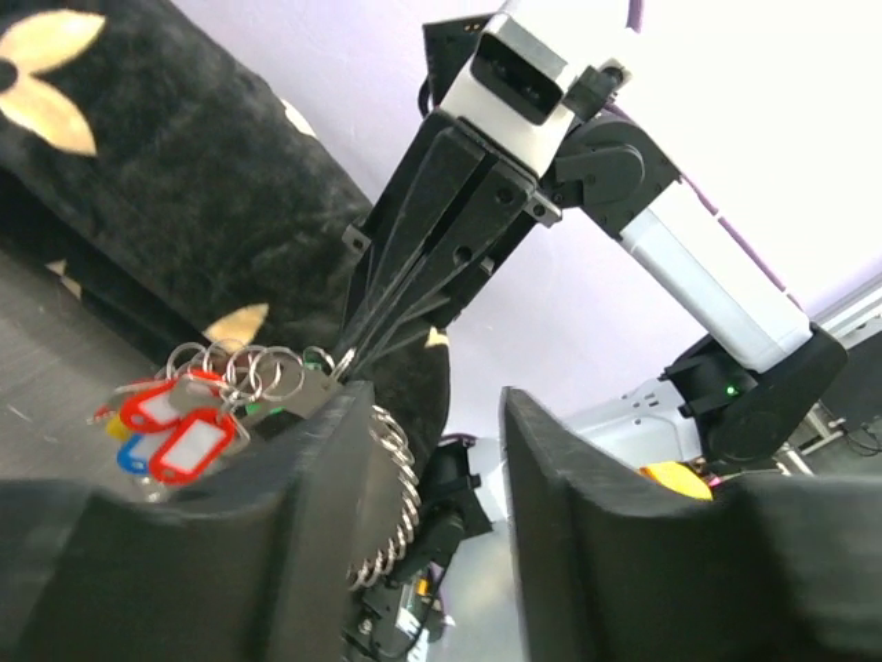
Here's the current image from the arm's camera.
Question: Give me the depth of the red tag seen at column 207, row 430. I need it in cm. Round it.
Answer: 23 cm

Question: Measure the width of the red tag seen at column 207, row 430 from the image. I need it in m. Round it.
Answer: 0.02 m

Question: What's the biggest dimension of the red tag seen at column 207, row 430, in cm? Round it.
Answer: 4 cm

